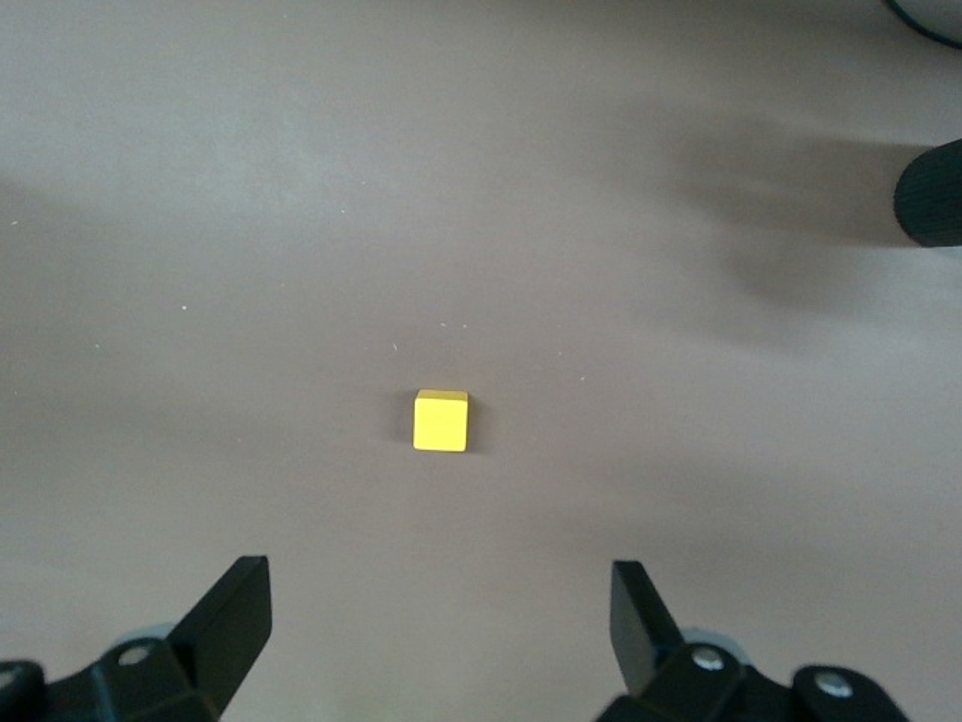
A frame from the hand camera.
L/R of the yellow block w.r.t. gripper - left
